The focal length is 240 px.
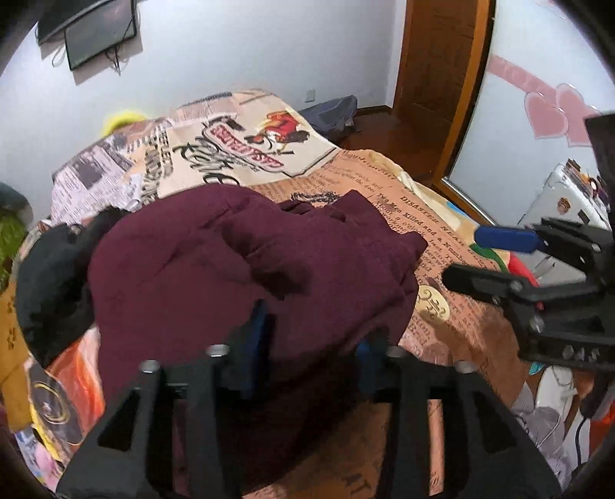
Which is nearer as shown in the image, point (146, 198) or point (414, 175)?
point (146, 198)

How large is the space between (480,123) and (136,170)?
133.7cm

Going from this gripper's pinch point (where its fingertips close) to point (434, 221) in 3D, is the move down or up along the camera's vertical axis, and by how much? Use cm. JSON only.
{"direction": "up", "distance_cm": 6.8}

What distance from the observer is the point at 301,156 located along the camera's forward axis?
0.485 m

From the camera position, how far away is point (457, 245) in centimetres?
23.5

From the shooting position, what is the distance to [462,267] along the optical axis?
11.4 centimetres

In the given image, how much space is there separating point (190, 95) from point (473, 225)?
1459 millimetres

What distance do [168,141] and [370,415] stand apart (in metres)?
0.646

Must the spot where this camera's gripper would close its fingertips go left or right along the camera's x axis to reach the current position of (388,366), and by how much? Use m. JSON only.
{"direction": "right", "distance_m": 0.029}

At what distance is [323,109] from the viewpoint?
134.1 centimetres

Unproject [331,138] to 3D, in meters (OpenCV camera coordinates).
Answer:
(0.151, -0.694, 1.381)

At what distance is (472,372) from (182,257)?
0.197 meters

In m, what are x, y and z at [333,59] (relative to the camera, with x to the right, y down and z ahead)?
(0.186, -1.372, 1.301)

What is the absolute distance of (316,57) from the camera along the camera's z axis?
1.240 m

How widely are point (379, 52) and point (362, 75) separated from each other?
0.290m

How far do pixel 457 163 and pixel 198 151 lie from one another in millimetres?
1203

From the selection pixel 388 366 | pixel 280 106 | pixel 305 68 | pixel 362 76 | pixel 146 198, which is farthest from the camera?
pixel 362 76

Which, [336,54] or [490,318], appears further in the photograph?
[336,54]

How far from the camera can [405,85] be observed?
1.532m

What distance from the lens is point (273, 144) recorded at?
0.517 m

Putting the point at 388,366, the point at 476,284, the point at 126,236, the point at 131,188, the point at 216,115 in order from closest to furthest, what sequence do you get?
1. the point at 388,366
2. the point at 476,284
3. the point at 126,236
4. the point at 131,188
5. the point at 216,115

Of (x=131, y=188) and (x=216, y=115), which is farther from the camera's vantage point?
(x=216, y=115)

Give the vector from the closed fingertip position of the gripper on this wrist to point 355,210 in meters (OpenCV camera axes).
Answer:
(0.056, -0.078, 0.142)

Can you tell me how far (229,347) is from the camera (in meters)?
0.079

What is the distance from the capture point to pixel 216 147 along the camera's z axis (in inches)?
19.47

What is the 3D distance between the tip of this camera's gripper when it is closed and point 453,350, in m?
0.136

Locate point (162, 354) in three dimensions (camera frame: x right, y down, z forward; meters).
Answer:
(-0.090, 0.066, 0.114)
